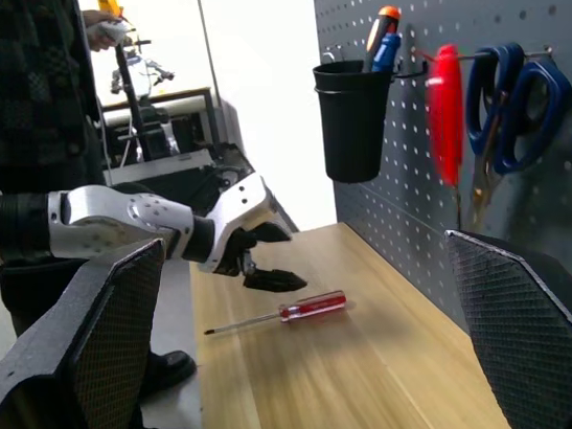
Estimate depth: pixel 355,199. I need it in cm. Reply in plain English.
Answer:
The range from the camera to pixel 355,199 is 72.3 cm.
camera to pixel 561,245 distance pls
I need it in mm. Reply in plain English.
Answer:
The camera sees pixel 561,245 at a depth of 294 mm.
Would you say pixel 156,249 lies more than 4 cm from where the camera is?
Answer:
Yes.
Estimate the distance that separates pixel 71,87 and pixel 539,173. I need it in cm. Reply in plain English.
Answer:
A straight line from pixel 71,87 to pixel 539,173 would be 68.1 cm long.
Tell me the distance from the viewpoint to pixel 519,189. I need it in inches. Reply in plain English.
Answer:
Relative to the camera, pixel 519,189 sits at a depth of 12.7 in.
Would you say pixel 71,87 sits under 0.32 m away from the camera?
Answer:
No.
